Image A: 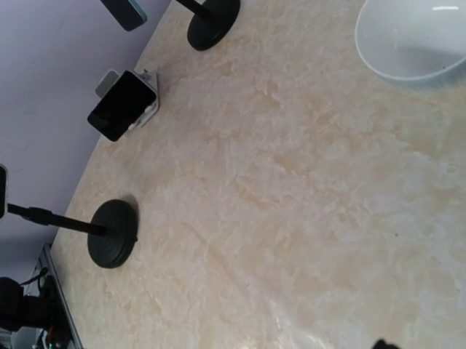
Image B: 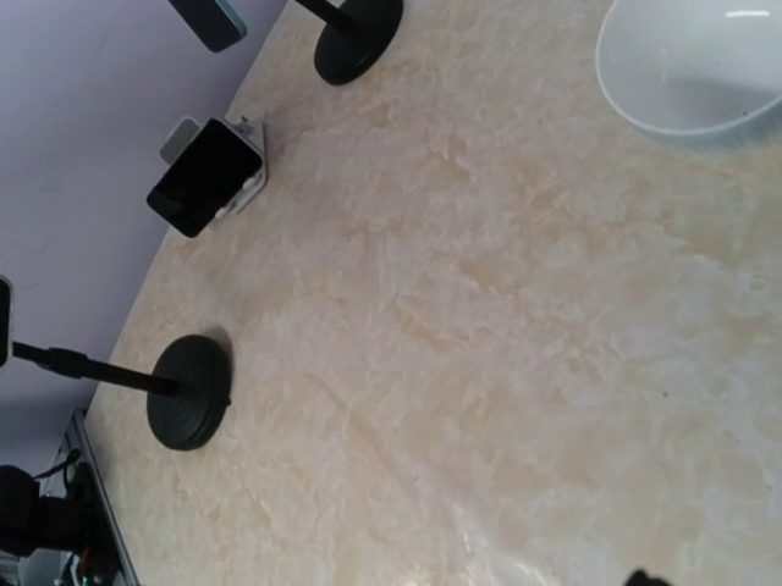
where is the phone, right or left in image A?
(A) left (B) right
(A) left
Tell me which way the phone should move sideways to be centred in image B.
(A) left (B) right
(B) right
